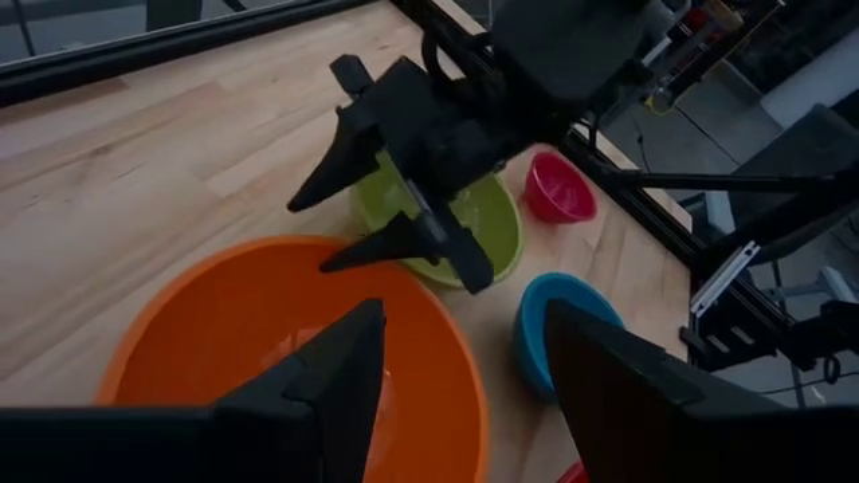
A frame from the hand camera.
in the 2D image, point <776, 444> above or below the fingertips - Below
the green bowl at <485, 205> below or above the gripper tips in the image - Above
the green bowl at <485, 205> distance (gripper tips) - 39.1cm
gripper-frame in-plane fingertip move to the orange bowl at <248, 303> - Left: 13.4cm, then down: 8.1cm
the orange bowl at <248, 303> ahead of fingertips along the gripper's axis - 16.4cm
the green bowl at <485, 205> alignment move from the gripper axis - Right: 4.8cm, then down: 7.1cm
